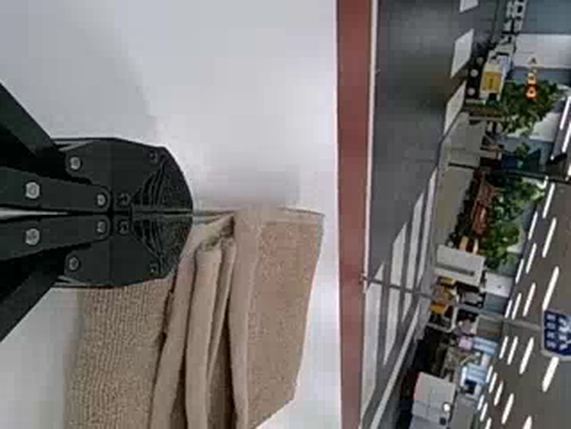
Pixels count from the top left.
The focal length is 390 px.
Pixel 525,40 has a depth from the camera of 12.12m.
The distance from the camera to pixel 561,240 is 8.14m.
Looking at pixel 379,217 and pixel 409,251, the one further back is pixel 409,251.
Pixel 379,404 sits 5.52m from the camera.
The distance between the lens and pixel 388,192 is 3.85m.
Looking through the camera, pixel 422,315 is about 7.77m away.
